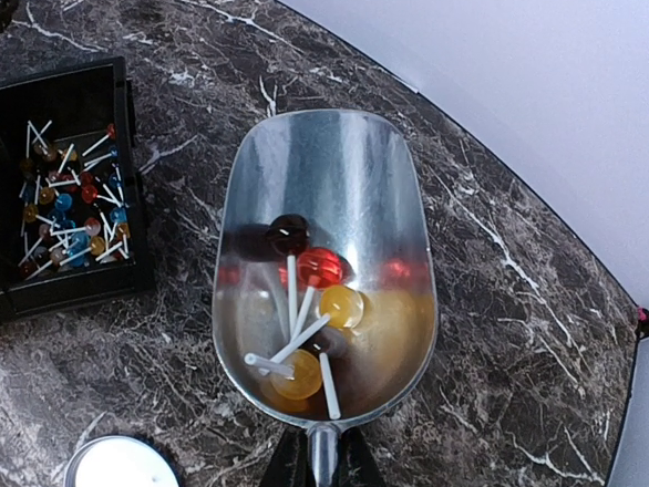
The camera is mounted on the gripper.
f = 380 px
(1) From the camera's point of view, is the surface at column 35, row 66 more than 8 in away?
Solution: Yes
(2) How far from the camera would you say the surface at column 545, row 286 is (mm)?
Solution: ~411 mm
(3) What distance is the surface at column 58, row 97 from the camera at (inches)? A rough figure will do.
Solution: ~9 in
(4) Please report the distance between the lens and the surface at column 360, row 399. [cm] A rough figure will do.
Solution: ~9 cm
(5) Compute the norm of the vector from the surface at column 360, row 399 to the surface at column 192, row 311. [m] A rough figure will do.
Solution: ~0.22 m
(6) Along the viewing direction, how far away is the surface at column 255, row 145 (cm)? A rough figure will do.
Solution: ~12 cm
